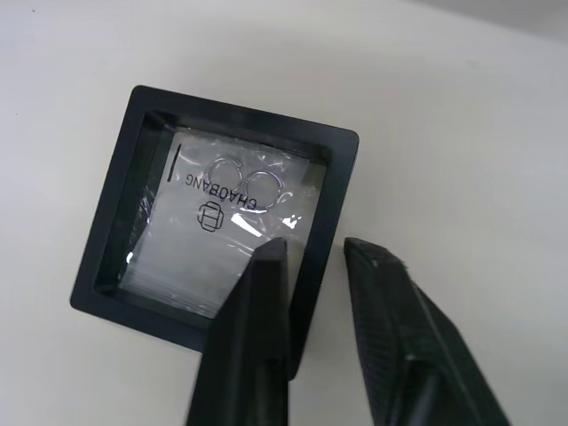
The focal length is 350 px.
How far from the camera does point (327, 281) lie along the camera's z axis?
103mm

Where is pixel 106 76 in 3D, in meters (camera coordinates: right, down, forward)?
(-0.064, -0.048, 0.126)

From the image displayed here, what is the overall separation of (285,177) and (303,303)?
0.120 feet

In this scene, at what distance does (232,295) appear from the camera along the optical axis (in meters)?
0.073

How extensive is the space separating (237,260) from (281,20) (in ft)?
0.267

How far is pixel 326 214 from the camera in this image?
9.4 centimetres

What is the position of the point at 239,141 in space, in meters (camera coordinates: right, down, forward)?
(-0.014, -0.021, 0.106)

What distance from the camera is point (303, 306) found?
93 mm

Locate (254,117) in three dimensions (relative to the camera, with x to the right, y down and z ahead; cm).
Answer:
(-0.8, -2.6, 9.6)

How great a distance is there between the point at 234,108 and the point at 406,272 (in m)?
0.062

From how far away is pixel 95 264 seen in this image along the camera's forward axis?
99 mm

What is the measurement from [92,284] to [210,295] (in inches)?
1.31

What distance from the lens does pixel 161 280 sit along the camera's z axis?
0.107 metres

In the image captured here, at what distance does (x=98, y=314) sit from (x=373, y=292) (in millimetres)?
77

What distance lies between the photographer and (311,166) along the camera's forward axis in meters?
0.105

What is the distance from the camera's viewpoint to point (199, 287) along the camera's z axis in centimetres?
10.5

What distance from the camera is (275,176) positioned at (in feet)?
0.346
